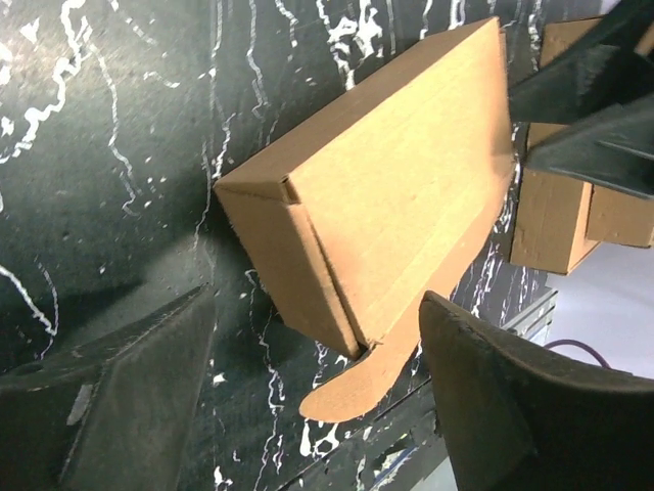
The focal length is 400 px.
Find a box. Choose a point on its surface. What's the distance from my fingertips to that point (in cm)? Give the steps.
Where the fingertips would meet: at (314, 299), depth ≈ 14.9 cm
Box: at (353, 209), depth ≈ 15.9 cm
Ahead = object depth - fingertip depth = 15.9 - 14.9 = 1.0 cm
Right of the fingertips ≈ 1.5 cm
Down from the fingertips ≈ -3.4 cm
Straight-line distance = √(ahead² + right² + down²) = √(1.0² + 1.5² + (-3.4)²) = 3.8 cm
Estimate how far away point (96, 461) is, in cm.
7.3
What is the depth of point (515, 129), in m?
0.407
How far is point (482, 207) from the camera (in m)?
0.244
